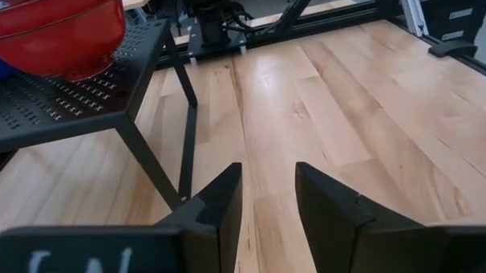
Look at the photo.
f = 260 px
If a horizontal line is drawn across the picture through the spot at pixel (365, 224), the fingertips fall above it.
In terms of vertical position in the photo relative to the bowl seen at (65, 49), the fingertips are further down.
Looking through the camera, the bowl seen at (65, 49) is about 200 mm away.
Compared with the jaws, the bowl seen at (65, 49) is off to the left.
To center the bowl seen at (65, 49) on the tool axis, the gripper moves 152 mm to the left and 47 mm up.
